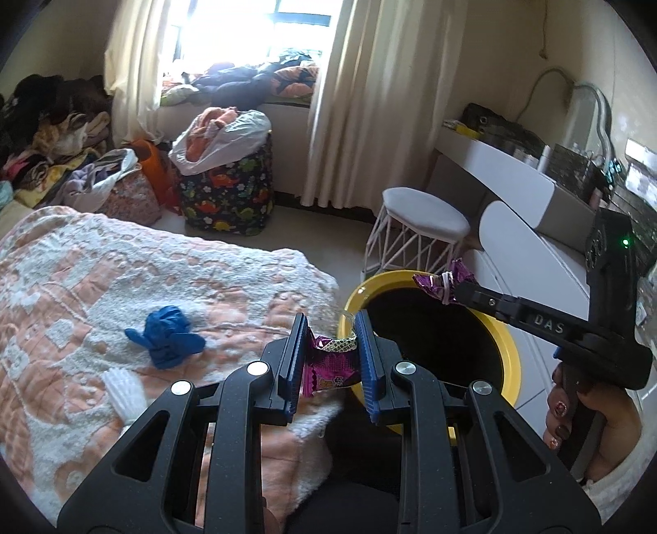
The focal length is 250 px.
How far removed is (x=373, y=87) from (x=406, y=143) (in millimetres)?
332

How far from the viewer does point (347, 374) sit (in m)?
0.105

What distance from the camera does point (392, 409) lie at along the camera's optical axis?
6.3cm

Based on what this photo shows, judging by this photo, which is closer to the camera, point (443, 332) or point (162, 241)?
point (162, 241)

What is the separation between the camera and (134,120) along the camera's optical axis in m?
1.031

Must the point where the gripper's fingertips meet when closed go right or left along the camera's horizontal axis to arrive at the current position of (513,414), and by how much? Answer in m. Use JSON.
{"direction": "right", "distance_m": 0.054}

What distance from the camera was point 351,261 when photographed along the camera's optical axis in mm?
1248

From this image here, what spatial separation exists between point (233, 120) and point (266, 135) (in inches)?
7.04

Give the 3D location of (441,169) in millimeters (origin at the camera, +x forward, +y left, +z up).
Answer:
(1280, -647, 530)

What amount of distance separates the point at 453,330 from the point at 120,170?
4.885ft

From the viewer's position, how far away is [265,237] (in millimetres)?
1281

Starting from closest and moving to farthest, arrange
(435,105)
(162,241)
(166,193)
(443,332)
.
(162,241) < (443,332) < (435,105) < (166,193)

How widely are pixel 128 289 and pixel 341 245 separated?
1.138 metres

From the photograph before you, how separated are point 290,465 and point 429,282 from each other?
0.210 meters

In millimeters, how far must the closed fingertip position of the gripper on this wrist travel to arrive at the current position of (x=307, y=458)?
163

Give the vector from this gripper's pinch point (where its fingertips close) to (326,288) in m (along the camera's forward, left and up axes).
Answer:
(0.266, 0.002, -0.007)

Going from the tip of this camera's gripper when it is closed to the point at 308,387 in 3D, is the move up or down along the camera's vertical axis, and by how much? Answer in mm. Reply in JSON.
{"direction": "down", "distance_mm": 23}

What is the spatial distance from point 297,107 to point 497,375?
55.31 inches

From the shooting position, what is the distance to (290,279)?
1.174ft

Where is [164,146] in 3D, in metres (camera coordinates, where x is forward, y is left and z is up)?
(1.285, 1.079, 0.758)

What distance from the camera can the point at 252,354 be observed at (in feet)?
0.826

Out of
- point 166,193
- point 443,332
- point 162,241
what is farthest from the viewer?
point 166,193

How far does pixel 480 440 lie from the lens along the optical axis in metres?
0.045

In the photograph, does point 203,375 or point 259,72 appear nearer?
point 203,375

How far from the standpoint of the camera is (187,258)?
1.122ft

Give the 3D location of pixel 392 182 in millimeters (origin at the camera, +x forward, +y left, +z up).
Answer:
(1289, -348, 423)

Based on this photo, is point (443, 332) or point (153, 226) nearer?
point (443, 332)
